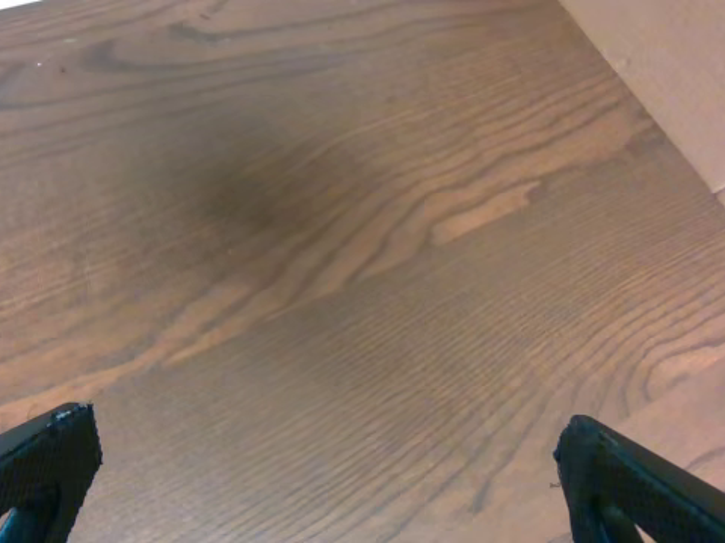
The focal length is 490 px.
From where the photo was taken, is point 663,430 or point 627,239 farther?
point 627,239

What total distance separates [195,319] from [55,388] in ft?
0.329

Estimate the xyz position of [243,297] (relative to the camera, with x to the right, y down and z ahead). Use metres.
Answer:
(-0.087, 0.019, 0.353)

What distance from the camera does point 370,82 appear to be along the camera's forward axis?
0.447m

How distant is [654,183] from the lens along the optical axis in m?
0.468

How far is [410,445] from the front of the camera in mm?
342

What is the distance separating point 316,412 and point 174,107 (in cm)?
27.3

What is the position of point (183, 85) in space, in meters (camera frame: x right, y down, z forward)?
(-0.153, -0.160, 0.407)

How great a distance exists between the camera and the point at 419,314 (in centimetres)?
37.7

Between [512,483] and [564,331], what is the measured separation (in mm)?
124

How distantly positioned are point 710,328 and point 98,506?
0.479 meters

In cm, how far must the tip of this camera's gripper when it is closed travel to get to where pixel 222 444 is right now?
25.1

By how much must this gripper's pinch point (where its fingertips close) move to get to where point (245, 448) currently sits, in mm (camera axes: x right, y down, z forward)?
(-70, 83, 224)

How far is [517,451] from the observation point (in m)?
0.356

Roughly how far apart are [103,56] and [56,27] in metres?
0.051

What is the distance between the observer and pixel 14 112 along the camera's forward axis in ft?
1.204

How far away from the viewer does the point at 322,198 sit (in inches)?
15.55

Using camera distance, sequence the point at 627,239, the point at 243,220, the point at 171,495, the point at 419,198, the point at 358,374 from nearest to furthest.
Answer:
the point at 171,495 → the point at 358,374 → the point at 243,220 → the point at 419,198 → the point at 627,239

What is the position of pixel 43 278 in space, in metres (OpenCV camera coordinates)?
(-0.226, 0.005, 0.328)

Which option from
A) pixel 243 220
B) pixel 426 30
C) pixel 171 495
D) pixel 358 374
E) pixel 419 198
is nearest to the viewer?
pixel 171 495

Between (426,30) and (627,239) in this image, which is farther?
(426,30)

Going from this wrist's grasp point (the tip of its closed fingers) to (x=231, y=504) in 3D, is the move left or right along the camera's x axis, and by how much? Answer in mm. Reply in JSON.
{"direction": "left", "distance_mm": 76}

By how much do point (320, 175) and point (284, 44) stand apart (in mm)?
141

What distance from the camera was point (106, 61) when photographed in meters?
0.400

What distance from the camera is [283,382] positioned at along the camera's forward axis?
0.339 meters

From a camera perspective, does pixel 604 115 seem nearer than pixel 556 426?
No

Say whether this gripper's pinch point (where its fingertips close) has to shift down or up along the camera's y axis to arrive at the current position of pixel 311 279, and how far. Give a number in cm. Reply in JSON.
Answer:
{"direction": "up", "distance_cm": 2.8}
